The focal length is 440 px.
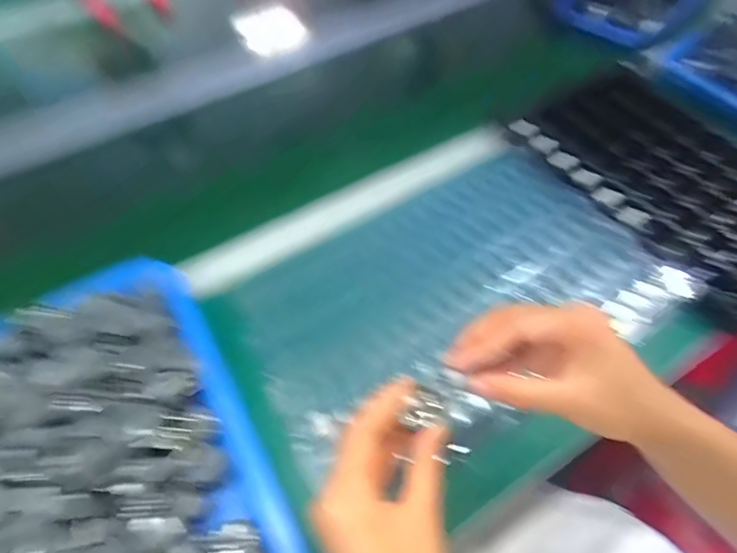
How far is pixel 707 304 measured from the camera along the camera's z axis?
0.40m

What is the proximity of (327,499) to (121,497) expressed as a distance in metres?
0.17

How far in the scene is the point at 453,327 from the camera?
1.278ft

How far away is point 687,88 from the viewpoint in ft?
1.80

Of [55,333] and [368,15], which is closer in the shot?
[55,333]

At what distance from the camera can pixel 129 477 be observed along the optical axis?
1.012 ft

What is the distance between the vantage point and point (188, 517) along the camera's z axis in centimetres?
30.8

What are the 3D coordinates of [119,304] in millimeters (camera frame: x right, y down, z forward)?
(-212, 24, 375)

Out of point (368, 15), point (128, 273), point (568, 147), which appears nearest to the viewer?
point (128, 273)

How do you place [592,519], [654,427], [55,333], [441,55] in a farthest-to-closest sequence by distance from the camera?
[441,55] > [592,519] > [55,333] > [654,427]

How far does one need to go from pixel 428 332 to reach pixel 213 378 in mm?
185

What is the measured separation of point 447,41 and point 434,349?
3.673 feet

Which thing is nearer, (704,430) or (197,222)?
(704,430)

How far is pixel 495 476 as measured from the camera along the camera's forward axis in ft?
1.11

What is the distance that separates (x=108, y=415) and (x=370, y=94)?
163.8cm

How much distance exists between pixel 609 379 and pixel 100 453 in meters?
0.34

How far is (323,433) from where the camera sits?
337mm

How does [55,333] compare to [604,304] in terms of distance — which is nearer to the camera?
[55,333]

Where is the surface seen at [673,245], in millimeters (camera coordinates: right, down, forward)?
(295, -30, 424)

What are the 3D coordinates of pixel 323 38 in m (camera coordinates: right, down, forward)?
(-0.170, -0.904, 1.669)

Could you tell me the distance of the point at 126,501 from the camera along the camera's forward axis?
0.972 feet

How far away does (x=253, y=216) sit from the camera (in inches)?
29.32

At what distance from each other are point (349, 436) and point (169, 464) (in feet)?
0.52
